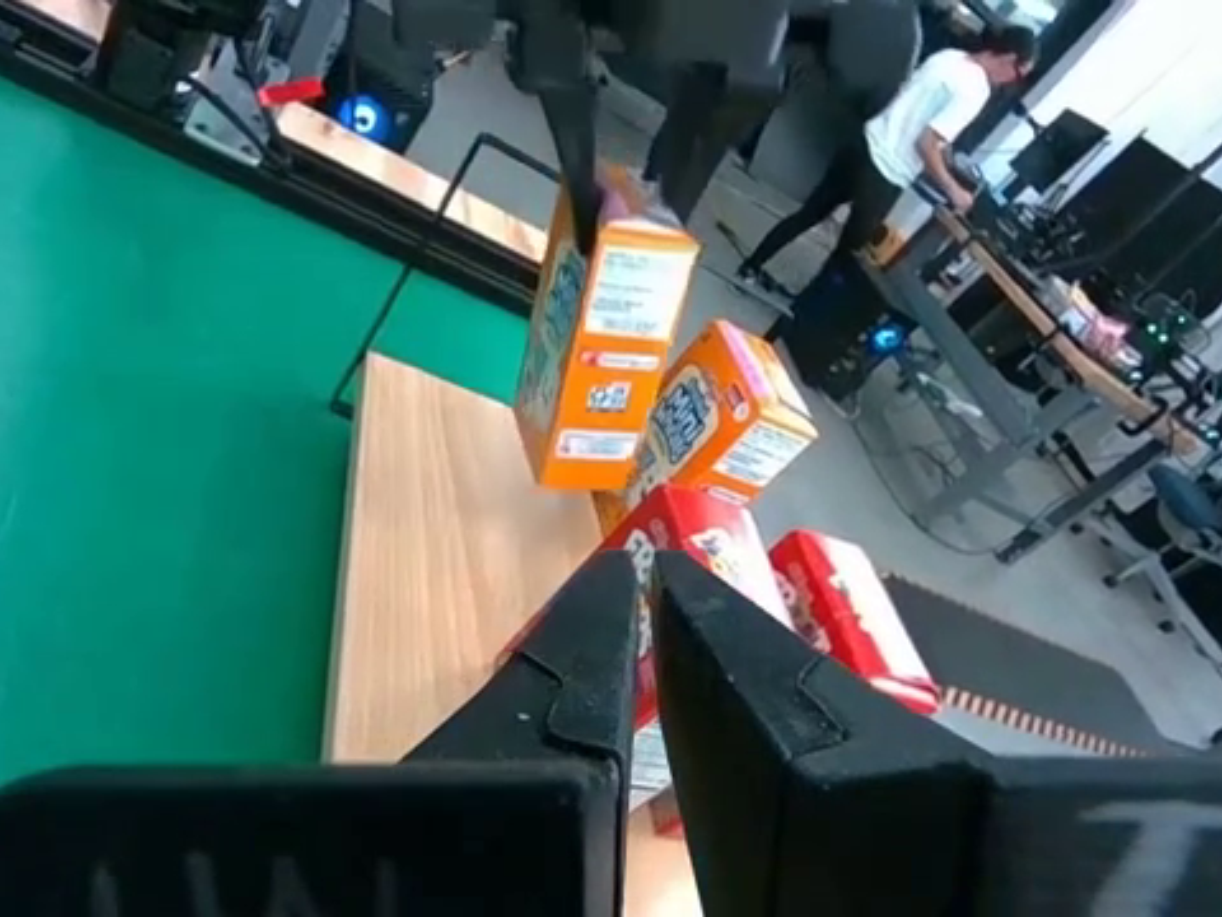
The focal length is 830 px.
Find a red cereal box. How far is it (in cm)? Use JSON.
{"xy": [836, 599], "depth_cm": 30.2}
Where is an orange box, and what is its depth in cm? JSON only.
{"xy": [612, 294], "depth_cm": 31.9}
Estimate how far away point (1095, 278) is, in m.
3.51
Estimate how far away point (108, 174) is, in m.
0.50
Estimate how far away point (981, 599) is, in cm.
303.6
